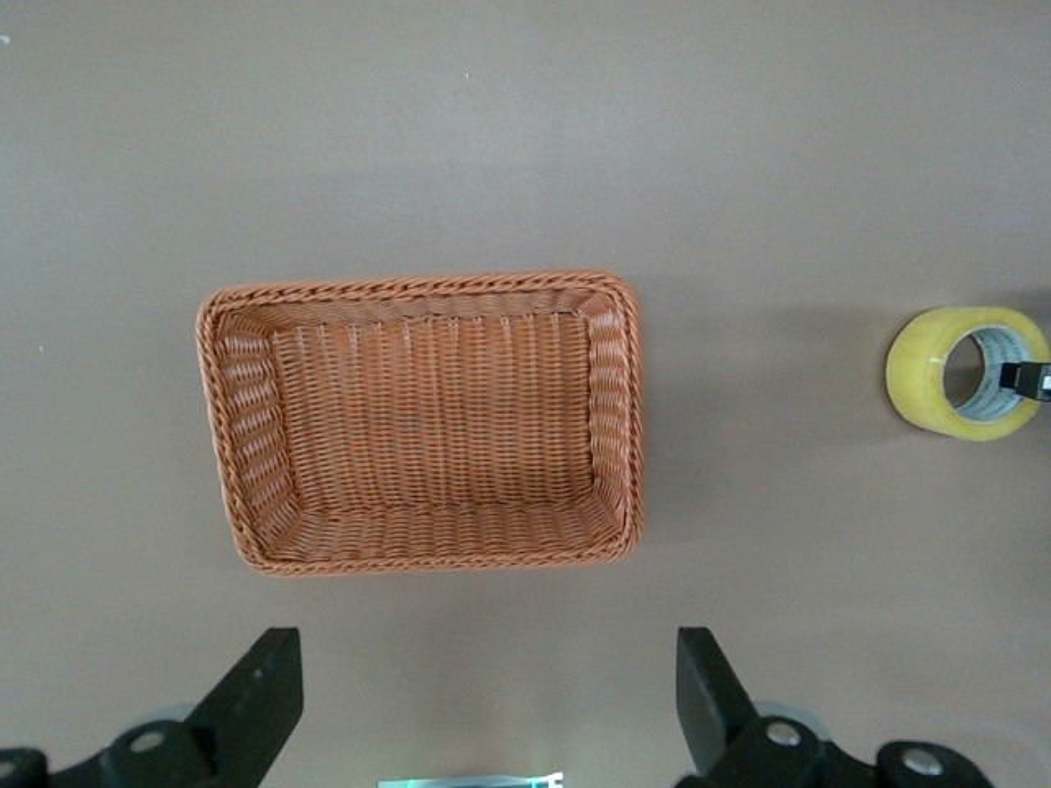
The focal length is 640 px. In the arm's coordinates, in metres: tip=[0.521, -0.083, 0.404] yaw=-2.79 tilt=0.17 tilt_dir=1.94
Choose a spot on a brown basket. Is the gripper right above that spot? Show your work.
Brown basket: pixel (421, 422)
Spot straight below the gripper: (516, 353)
Gap right in the image ≈ -0.086 m
Gap up in the image ≈ -0.061 m
Image right, in the arm's axes = (cos(yaw), sin(yaw)) = (cos(-2.79), sin(-2.79)) = (-0.939, -0.344)
Image up, in the arm's axes = (-sin(yaw), cos(yaw)) = (0.344, -0.939)
Move = gap right × image right + gap up × image up = -0.086 × (-0.939, -0.344) + (-0.061) × (0.344, -0.939) = (0.060, 0.087) m
Goal = tip + move = (0.521, -0.083) + (0.060, 0.087) = (0.581, 0.004) m
Length of the move = √(0.060² + 0.087²) = 0.106 m
Lined up (within 0.02 m)? 0.106 ≥ 0.02, so no
